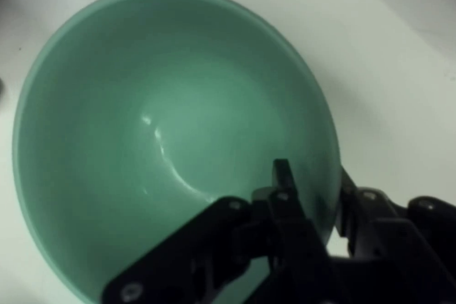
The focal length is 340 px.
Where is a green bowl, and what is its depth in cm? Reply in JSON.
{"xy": [173, 98], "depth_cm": 20.5}
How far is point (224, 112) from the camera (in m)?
0.204
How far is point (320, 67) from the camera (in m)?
0.252
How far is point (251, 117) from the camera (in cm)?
19.8
